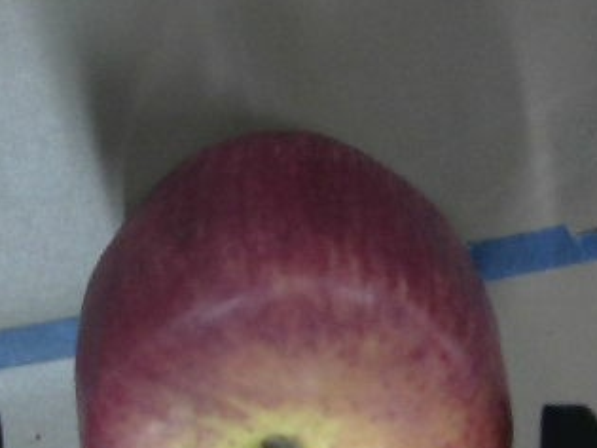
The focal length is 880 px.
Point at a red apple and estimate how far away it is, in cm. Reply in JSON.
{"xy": [292, 369], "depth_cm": 12.3}
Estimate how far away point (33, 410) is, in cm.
20.0
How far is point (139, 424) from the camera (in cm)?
12.6
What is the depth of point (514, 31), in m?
0.17
